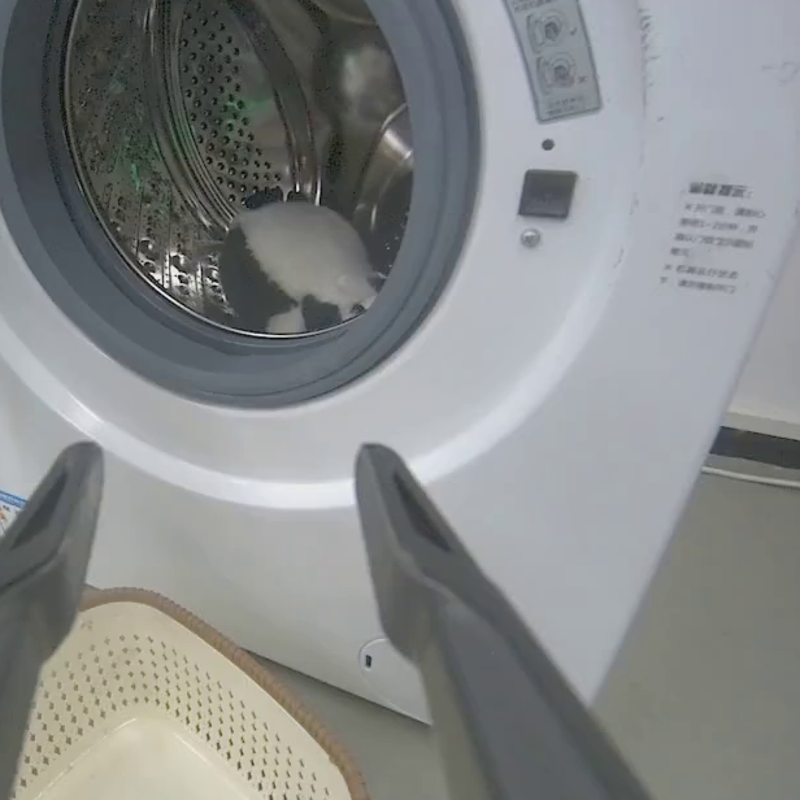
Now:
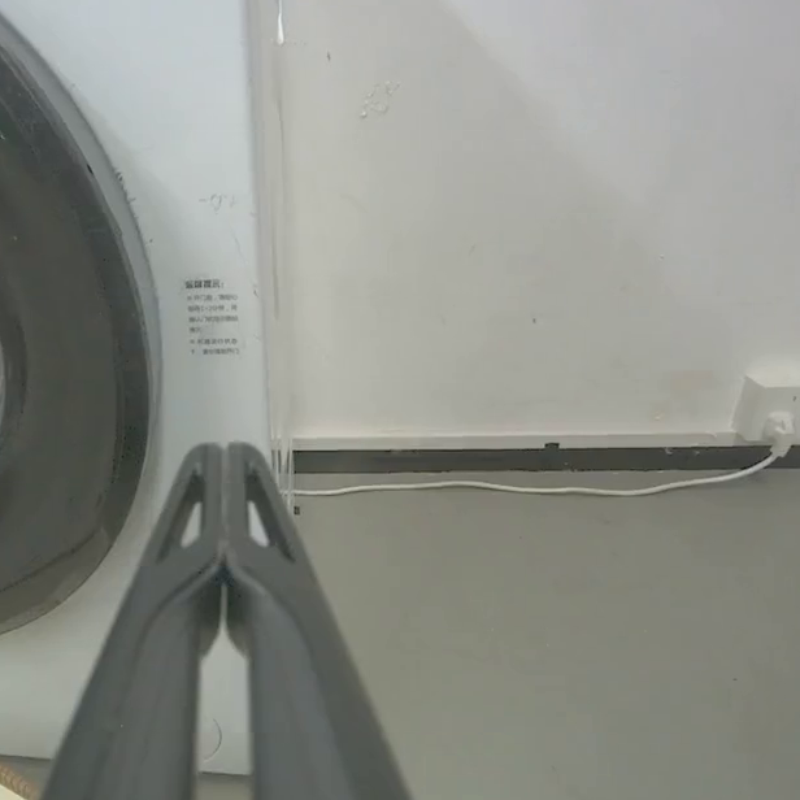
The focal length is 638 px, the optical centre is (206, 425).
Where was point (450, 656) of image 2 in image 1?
[773, 695]
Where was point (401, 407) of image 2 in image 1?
[766, 378]
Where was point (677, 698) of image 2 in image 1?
out of view
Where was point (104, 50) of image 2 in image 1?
out of view
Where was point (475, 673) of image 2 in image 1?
out of view
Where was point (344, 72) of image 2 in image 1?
out of view
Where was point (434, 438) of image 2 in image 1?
[798, 425]
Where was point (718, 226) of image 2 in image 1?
out of view
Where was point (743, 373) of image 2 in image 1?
out of view
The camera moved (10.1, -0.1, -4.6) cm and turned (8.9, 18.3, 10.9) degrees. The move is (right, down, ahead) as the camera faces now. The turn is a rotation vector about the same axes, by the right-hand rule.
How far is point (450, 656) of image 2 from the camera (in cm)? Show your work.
Same point in image 1: (773, 695)
Lens distortion: too large to triangulate
Depth ≈ 71.6 cm
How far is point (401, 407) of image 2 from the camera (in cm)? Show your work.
Same point in image 1: (766, 378)
Lens distortion: too large to triangulate
Depth ≈ 96.9 cm
